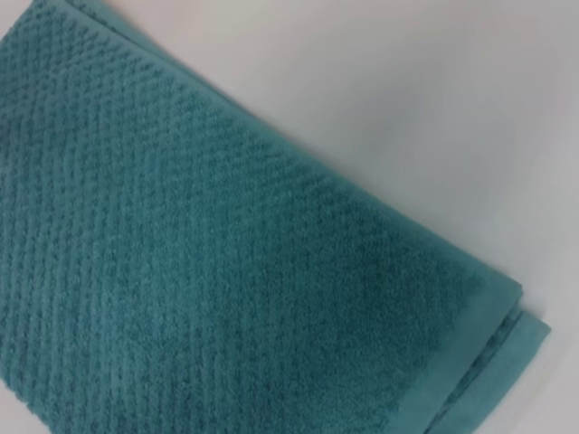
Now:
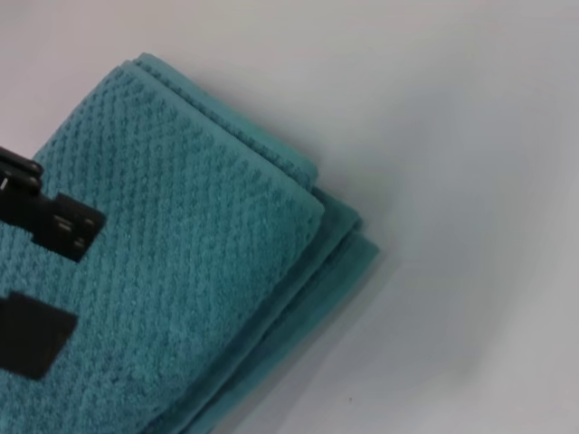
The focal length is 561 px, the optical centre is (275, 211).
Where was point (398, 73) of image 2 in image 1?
[445, 48]
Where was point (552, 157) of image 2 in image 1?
out of view
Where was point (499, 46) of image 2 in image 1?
[553, 24]
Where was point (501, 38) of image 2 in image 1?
[555, 16]
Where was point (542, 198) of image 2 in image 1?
out of view
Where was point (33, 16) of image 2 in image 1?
out of view
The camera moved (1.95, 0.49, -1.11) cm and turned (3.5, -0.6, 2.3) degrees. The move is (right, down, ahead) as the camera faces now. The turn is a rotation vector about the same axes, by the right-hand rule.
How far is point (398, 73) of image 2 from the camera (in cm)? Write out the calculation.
Match in image 1: (445, 48)
Lens distortion: small
Corrected for the turn = (445, 48) rotated by (-3.5, 0.6, -2.3) degrees = (443, 77)
Disparity in x = 443 − 398 = 45 px
Pixels from centre = 443 − 275 = 168 px
Depth = (focal length × move right − pixels from centre × move ahead) / disparity = (561 × 1.95 − 168 × (-1.11)) / 45 = (1093.95 − (-186.48)) / 45 = 1280.43 / 45 = 28.5 cm
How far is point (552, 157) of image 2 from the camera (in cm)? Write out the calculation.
Match in image 1: out of view, so can't triangulate
Depth by eye ≈ 28.0 cm
